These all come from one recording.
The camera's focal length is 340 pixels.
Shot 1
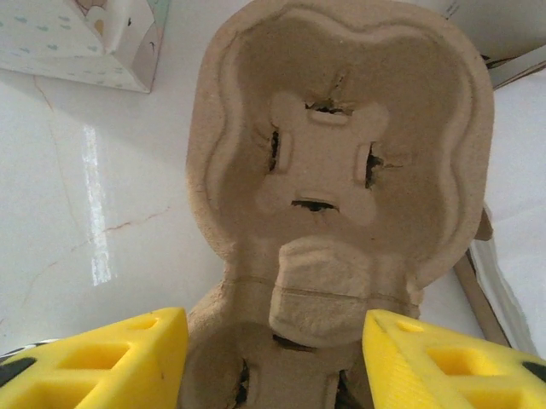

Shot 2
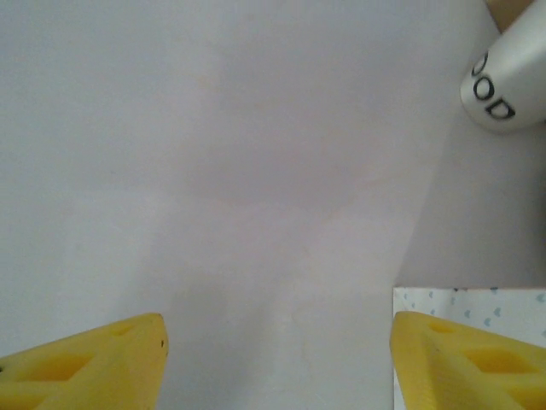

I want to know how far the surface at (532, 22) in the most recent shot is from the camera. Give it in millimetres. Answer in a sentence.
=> It's roughly 207 millimetres from the lens.
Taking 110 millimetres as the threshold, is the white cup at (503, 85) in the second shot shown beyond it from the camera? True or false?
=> true
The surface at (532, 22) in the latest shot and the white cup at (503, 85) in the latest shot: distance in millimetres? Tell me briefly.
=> Somewhere around 39 millimetres.
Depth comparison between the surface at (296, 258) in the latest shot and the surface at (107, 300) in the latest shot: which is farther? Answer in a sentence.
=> My answer is the surface at (296, 258) in the latest shot.
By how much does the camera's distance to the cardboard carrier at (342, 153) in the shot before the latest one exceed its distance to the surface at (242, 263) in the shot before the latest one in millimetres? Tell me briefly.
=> Looks like 38 millimetres.
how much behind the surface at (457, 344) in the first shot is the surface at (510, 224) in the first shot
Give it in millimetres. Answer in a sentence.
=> That's about 85 millimetres.
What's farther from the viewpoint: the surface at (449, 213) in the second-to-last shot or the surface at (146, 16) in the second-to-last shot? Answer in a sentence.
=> I'd go with the surface at (146, 16) in the second-to-last shot.
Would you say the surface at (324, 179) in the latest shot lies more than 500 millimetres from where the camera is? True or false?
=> false
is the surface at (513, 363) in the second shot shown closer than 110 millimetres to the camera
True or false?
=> true
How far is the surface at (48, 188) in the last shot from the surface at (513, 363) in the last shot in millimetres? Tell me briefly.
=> roughly 216 millimetres
